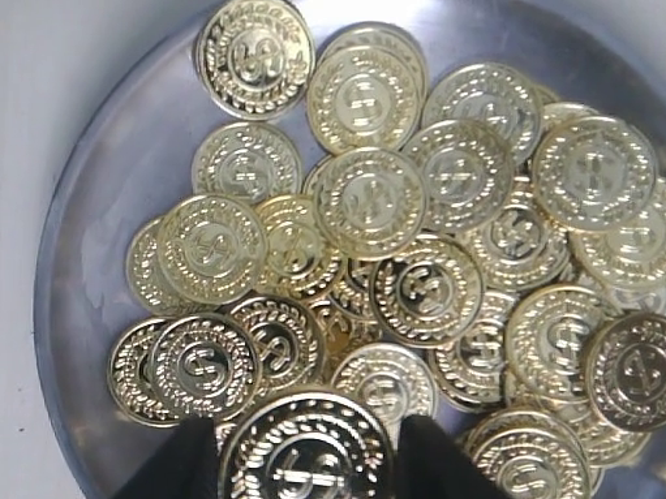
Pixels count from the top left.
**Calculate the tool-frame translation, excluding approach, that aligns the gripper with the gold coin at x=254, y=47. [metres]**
left: 0.014; up: 0.073

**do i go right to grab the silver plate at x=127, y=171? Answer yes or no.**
no

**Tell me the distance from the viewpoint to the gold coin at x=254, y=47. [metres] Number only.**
0.187

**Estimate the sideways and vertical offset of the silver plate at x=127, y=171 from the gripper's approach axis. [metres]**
left: 0.053; up: 0.038

